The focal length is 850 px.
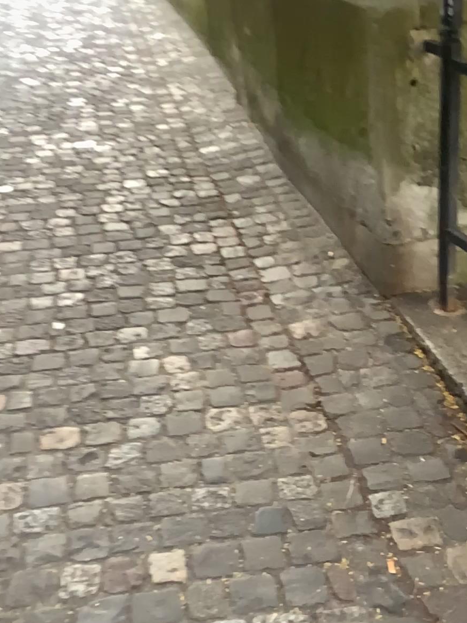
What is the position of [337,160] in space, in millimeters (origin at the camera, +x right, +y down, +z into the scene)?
(377, -544, 3057)

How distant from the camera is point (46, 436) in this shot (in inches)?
88.4

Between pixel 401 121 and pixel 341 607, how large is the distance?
1.49 m

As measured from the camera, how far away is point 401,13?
8.03ft

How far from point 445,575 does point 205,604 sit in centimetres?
50

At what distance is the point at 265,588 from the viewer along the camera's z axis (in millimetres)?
1731

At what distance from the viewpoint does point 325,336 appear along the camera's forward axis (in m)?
2.63

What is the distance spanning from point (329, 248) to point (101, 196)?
1182 mm

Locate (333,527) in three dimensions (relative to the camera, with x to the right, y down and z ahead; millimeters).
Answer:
(225, 486, 1875)

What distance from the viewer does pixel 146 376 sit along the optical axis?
98.2 inches

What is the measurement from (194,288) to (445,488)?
131cm

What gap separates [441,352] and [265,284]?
77 centimetres

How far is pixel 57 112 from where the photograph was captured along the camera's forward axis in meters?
5.07

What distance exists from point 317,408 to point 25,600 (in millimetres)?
923

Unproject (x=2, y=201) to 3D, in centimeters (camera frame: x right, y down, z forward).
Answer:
(-103, -49, 382)

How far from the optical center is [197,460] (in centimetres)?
213

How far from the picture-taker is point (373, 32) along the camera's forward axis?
2.51 metres

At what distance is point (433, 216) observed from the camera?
2596 mm
